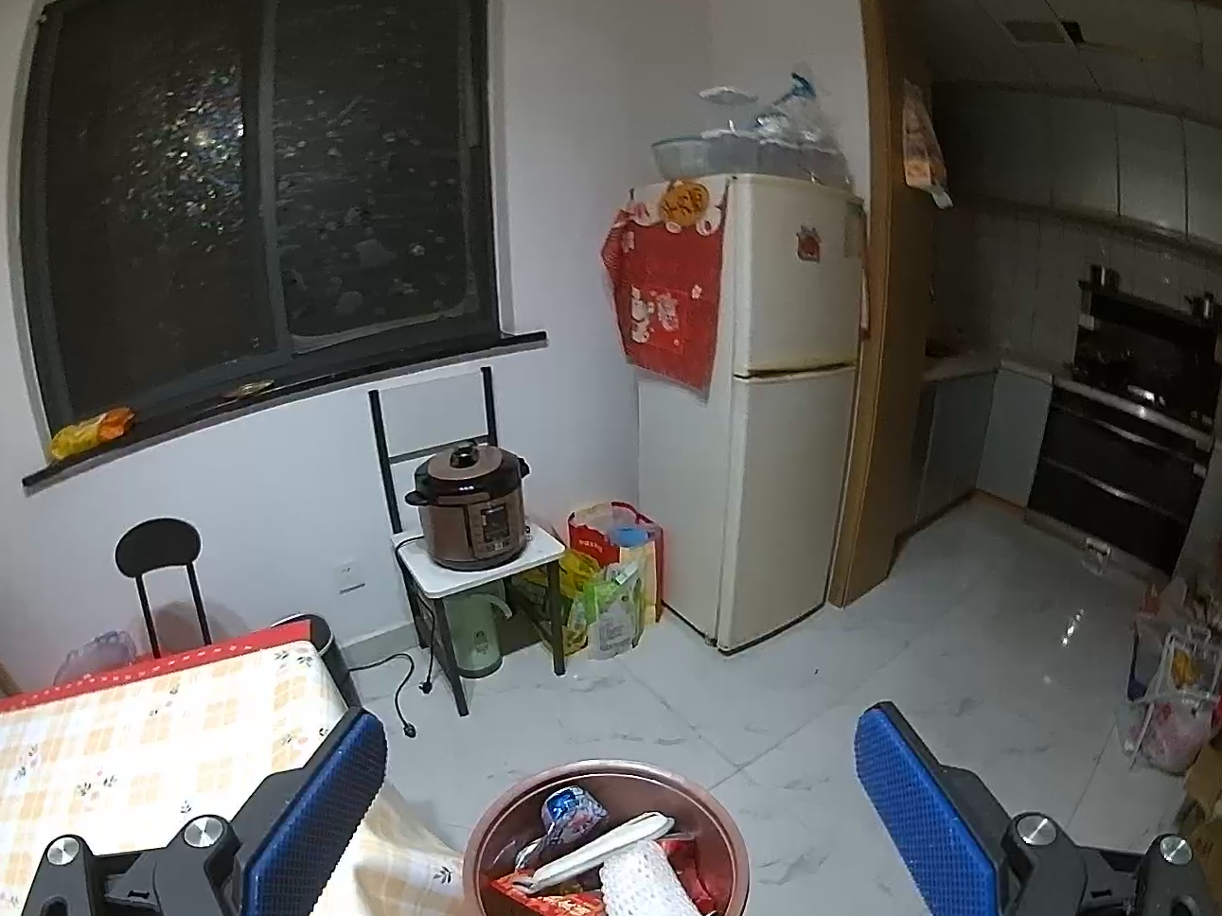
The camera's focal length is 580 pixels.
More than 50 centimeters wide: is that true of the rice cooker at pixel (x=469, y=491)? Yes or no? No.
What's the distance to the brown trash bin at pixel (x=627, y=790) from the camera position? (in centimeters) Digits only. 56.6
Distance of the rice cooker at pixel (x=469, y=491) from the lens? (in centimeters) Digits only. 131.4
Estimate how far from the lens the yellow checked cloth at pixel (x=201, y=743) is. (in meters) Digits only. 0.523
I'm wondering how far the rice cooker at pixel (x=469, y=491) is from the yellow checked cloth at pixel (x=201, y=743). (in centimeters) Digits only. 87.8
